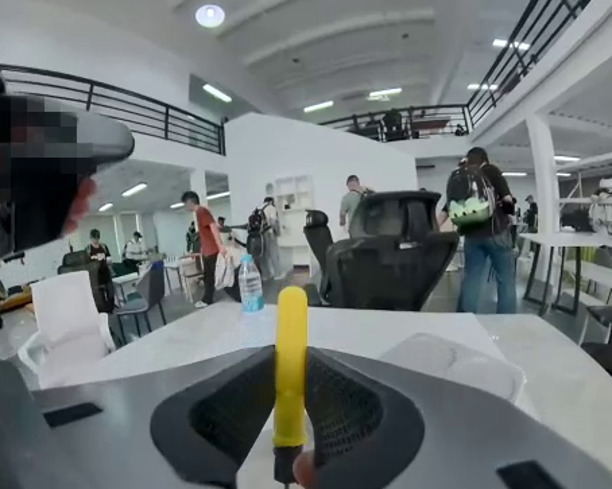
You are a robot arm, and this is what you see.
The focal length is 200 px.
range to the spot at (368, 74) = 207.9 in
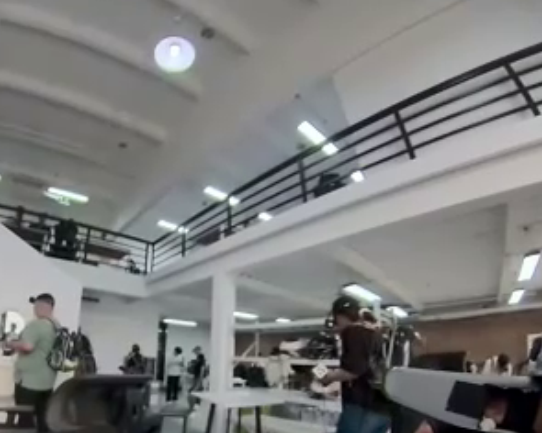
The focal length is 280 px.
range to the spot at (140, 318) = 208.8 in
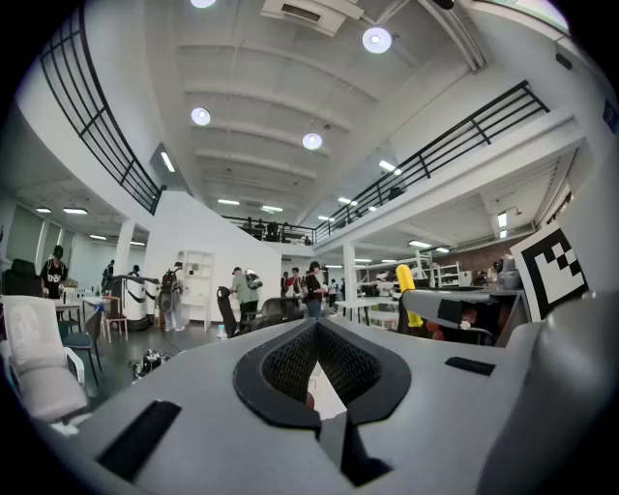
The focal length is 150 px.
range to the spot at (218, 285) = 130.3 in
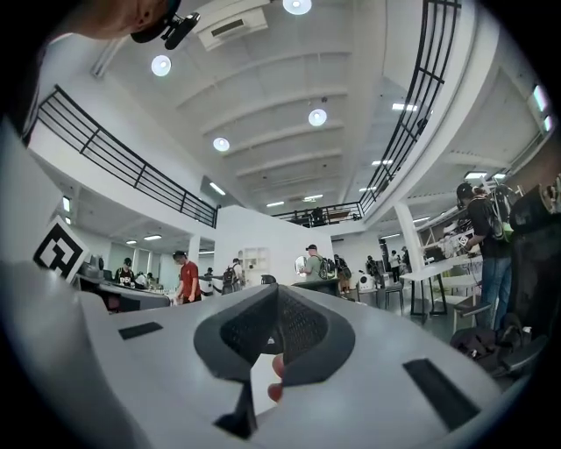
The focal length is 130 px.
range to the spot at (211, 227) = 174.2 in
